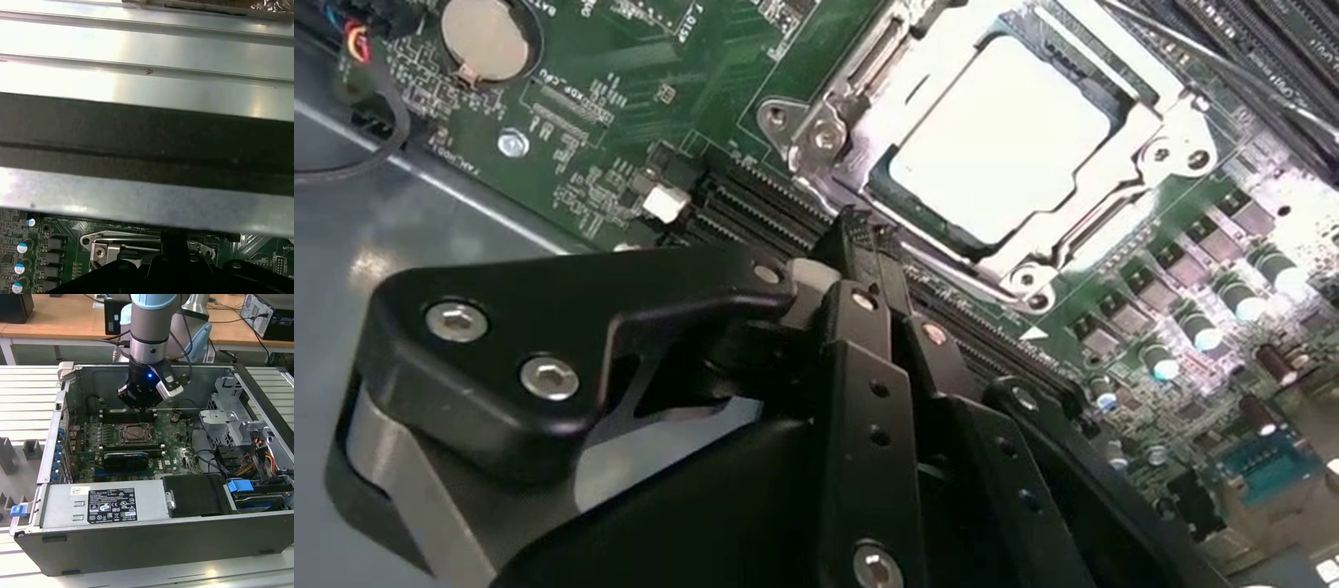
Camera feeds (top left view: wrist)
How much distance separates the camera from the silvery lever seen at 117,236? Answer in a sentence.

The silvery lever seen at 117,236 is at a depth of 184 millimeters.

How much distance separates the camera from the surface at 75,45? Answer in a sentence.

The surface at 75,45 is at a depth of 224 millimeters.

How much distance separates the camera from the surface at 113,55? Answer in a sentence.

The surface at 113,55 is at a depth of 222 millimeters.

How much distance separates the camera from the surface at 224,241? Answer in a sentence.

The surface at 224,241 is at a depth of 181 millimeters.

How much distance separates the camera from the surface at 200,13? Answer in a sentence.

The surface at 200,13 is at a depth of 219 millimeters.

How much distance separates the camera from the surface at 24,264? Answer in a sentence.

The surface at 24,264 is at a depth of 185 millimeters.

